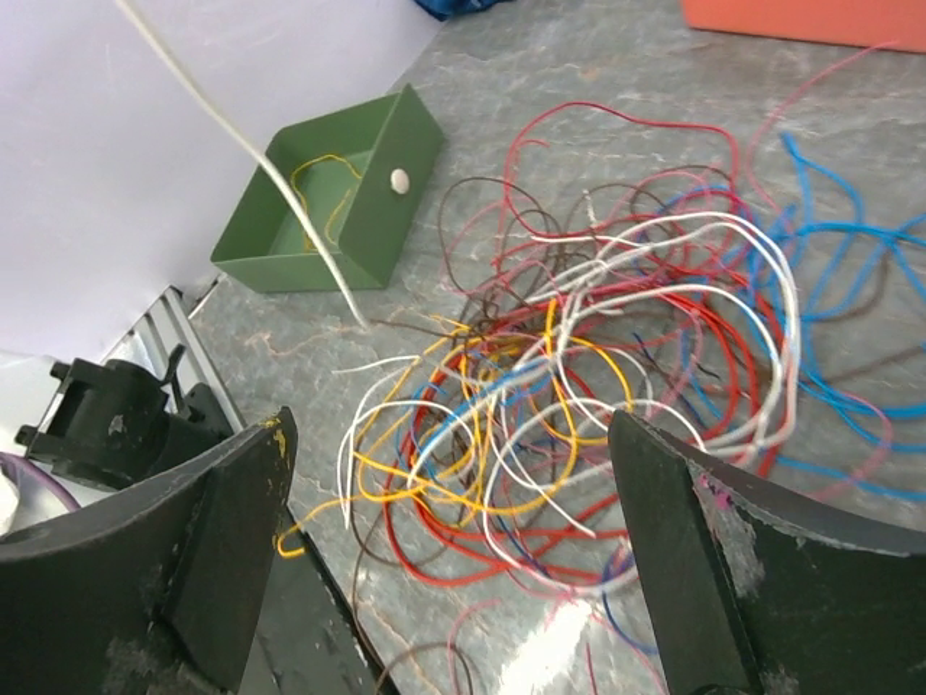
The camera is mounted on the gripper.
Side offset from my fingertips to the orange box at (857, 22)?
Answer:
For the orange box at (857, 22): 25.6 centimeters right.
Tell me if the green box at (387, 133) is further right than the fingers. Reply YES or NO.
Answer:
NO
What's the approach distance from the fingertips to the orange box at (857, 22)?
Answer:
It's 30.6 centimeters.
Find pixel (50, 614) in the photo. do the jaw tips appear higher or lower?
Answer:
In the photo, the jaw tips appear higher than pixel (50, 614).
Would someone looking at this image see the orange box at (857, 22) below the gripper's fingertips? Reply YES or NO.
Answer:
NO.
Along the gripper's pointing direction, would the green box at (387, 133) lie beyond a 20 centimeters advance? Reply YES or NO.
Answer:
YES
